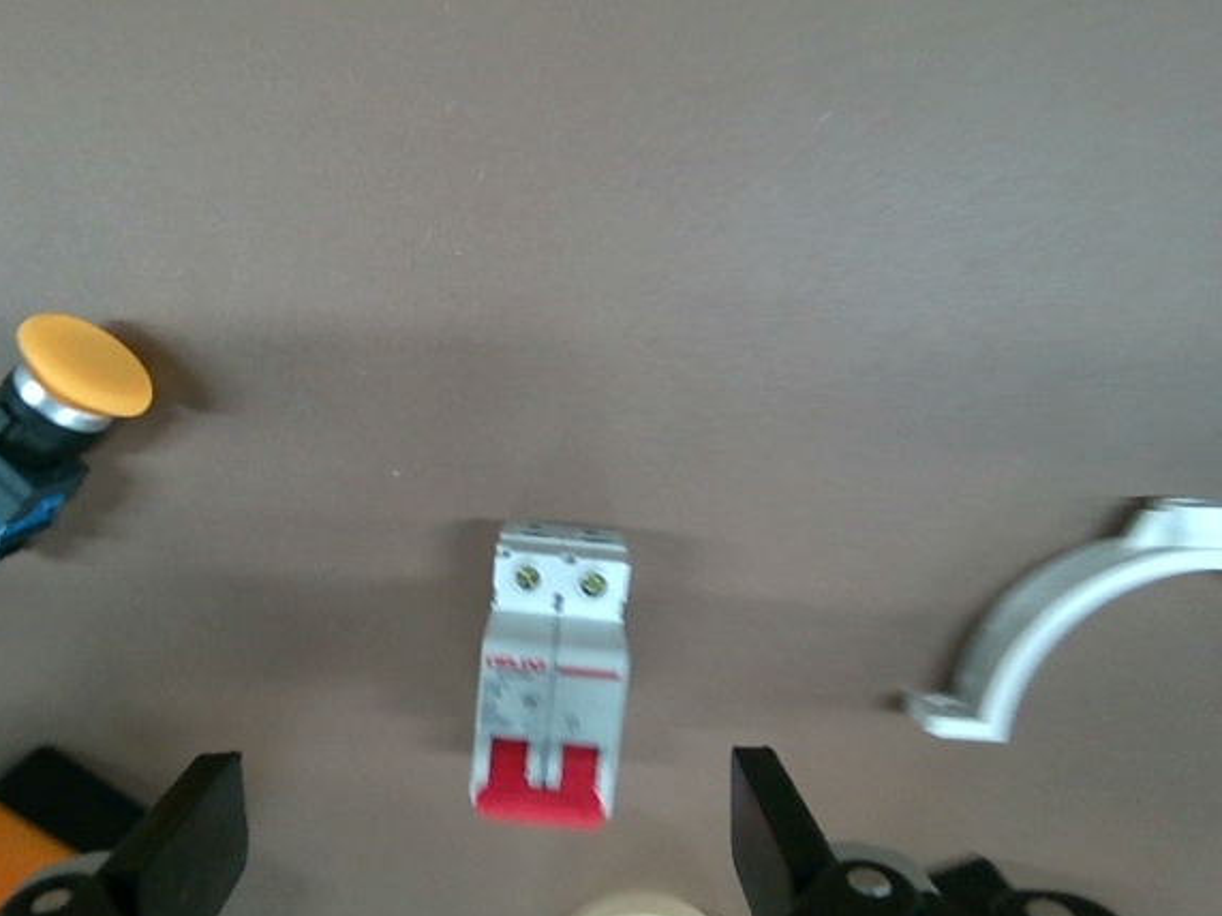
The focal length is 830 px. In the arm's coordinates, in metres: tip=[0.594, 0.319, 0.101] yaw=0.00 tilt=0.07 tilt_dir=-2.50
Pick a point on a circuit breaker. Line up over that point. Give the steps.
Circuit breaker: pixel (551, 675)
Where the gripper would land: (505, 681)
Gap right in the picture ≈ 0.011 m
Gap up in the picture ≈ 0.001 m
Picture right, in the arm's axes = (cos(yaw), sin(yaw)) = (cos(0.00), sin(0.00)) = (1.000, 0.000)
Picture up, in the arm's axes = (-sin(yaw), cos(yaw)) = (0.000, 1.000)
Move = gap right × picture right + gap up × picture up = 0.011 × (1.000, 0.000) + 0.001 × (0.000, 1.000) = (0.011, 0.001) m
Target = tip + move = (0.594, 0.319) + (0.011, 0.001) = (0.605, 0.320) m
Length of the move = √(0.011² + 0.001²) = 0.011 m
Lined up to begin with (within 0.02 m)? 0.011 < 0.02, so yes
